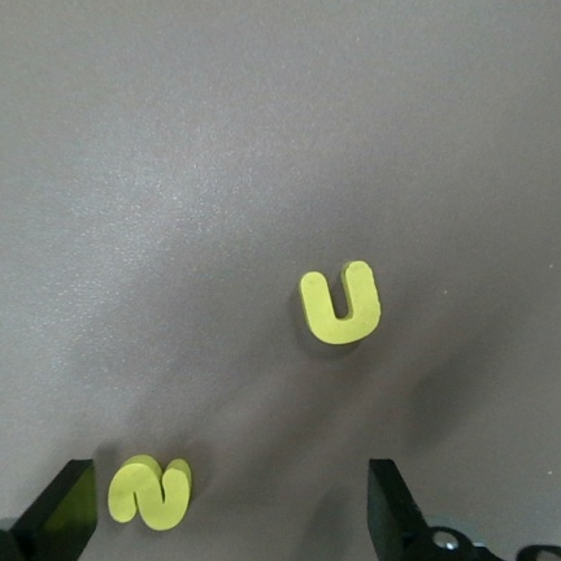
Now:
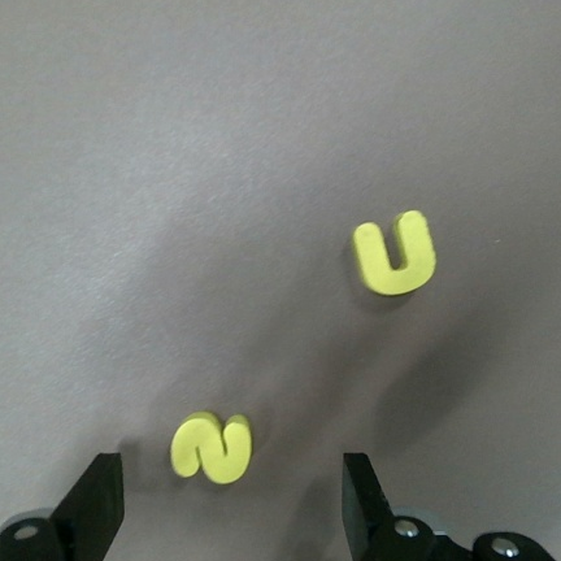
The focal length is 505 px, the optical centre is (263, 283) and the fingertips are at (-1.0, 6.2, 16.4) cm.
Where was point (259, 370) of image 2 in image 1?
[202, 414]
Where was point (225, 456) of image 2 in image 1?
[163, 502]
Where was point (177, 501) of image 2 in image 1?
[115, 546]
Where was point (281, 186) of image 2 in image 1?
[230, 231]
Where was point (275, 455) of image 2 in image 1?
[219, 498]
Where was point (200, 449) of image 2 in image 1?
[137, 494]
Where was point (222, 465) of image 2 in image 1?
[160, 511]
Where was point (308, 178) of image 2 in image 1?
[258, 224]
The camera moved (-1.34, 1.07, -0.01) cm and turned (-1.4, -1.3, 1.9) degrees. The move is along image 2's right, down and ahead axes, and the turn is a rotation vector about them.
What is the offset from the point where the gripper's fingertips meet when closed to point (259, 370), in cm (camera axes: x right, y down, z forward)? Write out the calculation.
In image 1: (202, 414)
Lens distortion: small
Corrected for the turn = (202, 414) rotated by (1.4, 1.3, -1.9) degrees = (218, 402)
Shift in x = 218 − 259 = -41 px
Pixels from centre = 218 − 263 = -45 px
Depth = (focal length × move right − pixels from centre × move ahead) / shift = (505 × (-1.34) − (-45) × (-0.01)) / (-41) = (-676.7 − 0.45) / (-41) = -677.15 / (-41) = 16.5 cm
Right of the camera = (x − centre x) × depth / focal length = (259 − 263) × 16.5 / 505 = -0.1 cm
Down from the camera = (y − centre y) × depth / focal length = (370 − 283) × 16.5 / 505 = 2.8 cm
From the fingertips = (right, down, depth) − fingertips = (-0.1, 2.8, 16.5) − (-1.0, 6.2, 16.4) = (0.9, -3.4, 0.1) cm
Would the fingertips close on that exact spot? no
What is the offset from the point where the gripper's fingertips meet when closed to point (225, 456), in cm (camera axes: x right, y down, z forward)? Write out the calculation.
In image 1: (163, 502)
Lens distortion: small
Corrected for the turn = (163, 502) rotated by (1.4, 1.3, -1.9) degrees = (183, 490)
Shift in x = 183 − 225 = -42 px
Pixels from centre = 183 − 263 = -80 px
Depth = (focal length × move right − pixels from centre × move ahead) / shift = (505 × (-1.34) − (-80) × (-0.01)) / (-42) = (-676.7 − 0.8) / (-42) = -677.5 / (-42) = 16.1 cm
Right of the camera = (x − centre x) × depth / focal length = (225 − 263) × 16.1 / 505 = -1.2 cm
Down from the camera = (y − centre y) × depth / focal length = (456 − 283) × 16.1 / 505 = 5.5 cm
From the fingertips = (right, down, depth) − fingertips = (-1.2, 5.5, 16.1) − (-1.0, 6.2, 16.4) = (-0.2, -0.7, -0.3) cm
Would the fingertips close on that exact spot? yes
